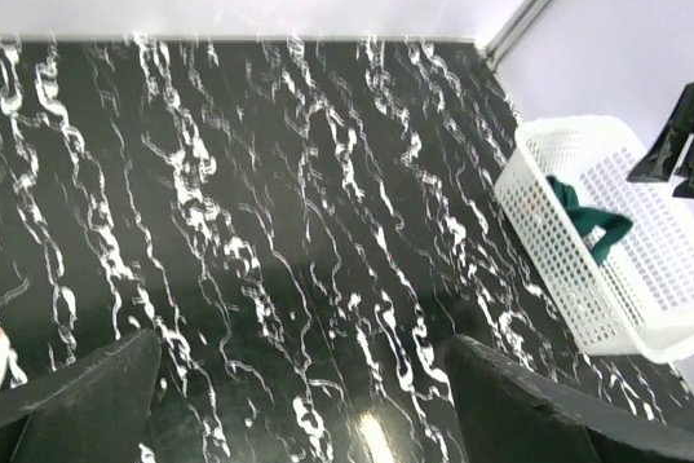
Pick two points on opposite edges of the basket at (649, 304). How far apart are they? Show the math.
Physical span ≈ 35.6 cm
Opposite edges: (547, 119), (680, 359)
Apparent span = sqrt((680 - 547)^2 + (359 - 119)^2) = 274 px
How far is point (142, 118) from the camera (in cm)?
60.3
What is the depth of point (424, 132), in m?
0.765
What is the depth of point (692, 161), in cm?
49.8
